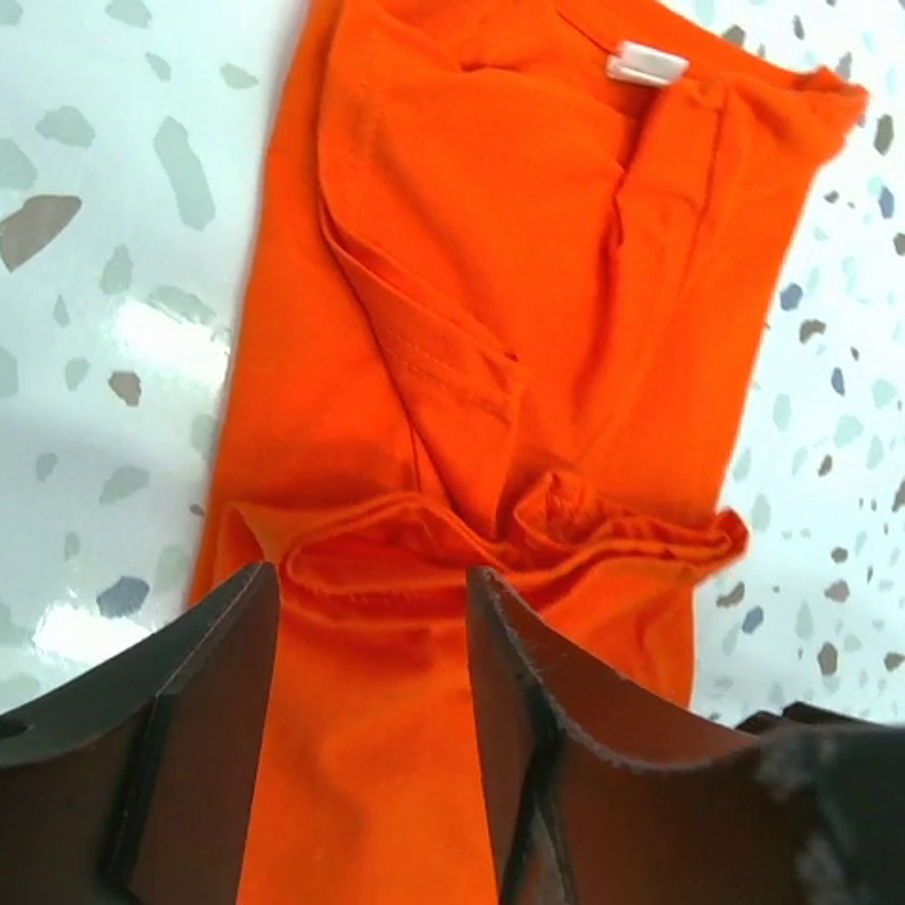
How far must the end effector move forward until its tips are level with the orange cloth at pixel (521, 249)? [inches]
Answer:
In the gripper's forward direction, the gap from the tips to the orange cloth at pixel (521, 249) measures 5.7in.
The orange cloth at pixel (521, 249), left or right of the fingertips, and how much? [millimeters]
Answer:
The horizontal offset in the image from the tool tip to the orange cloth at pixel (521, 249) is 48mm right.
